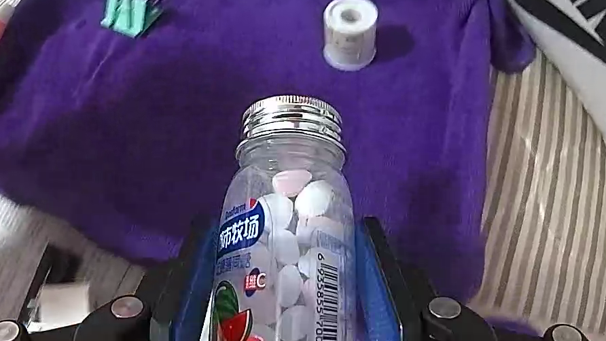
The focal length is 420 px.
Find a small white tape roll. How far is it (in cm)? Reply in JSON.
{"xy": [350, 20], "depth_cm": 22.1}
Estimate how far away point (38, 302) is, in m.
0.174
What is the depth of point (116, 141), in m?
0.229
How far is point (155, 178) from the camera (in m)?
0.213
